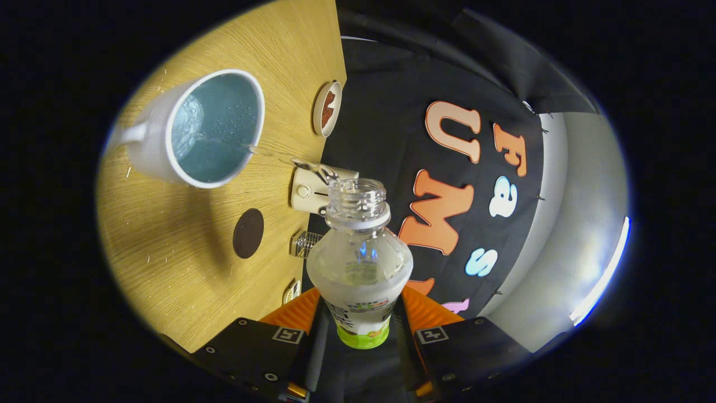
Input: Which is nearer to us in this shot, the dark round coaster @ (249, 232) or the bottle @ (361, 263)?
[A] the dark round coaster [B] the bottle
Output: [B] the bottle
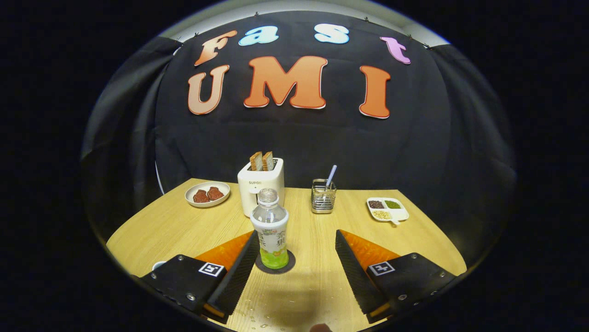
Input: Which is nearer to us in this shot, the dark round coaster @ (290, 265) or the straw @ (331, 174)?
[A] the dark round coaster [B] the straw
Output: [A] the dark round coaster
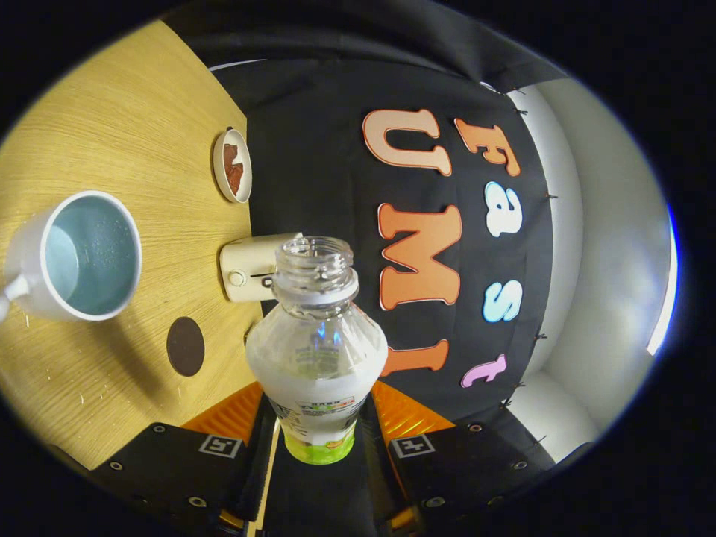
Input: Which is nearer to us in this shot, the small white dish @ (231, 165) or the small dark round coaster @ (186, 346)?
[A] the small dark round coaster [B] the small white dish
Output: [A] the small dark round coaster
